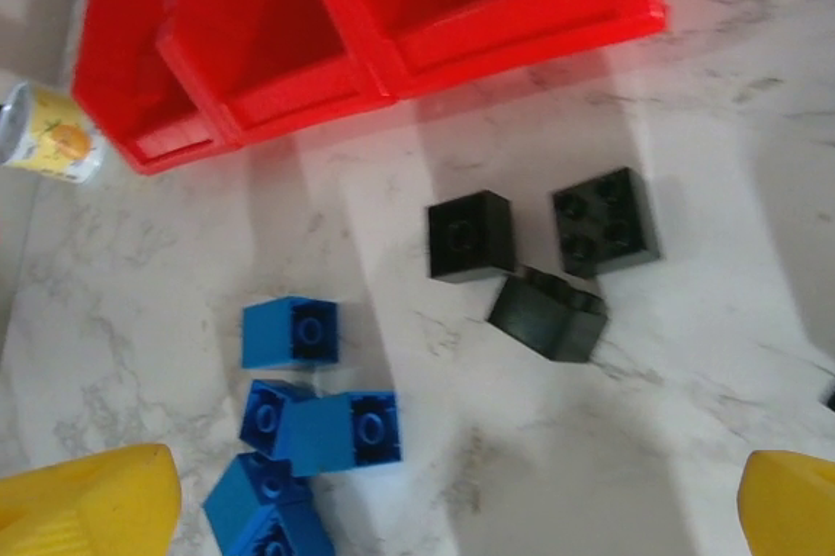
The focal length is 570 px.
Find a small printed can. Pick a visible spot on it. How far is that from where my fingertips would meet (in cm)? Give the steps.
Where the fingertips would meet: at (459, 477), depth ≈ 9.3 cm
Small printed can: at (44, 135), depth ≈ 47.4 cm
Ahead = object depth − fingertip depth = 47.4 − 9.3 = 38.1 cm
Right of the fingertips ≈ -34.5 cm
Down from the fingertips ≈ -13.8 cm
Total distance = √(ahead² + right² + down²) = √(38.1² + (-34.5)² + (-13.8)²) = 53.2 cm
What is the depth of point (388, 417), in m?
0.261
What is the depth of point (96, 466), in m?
0.081
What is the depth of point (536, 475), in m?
0.219
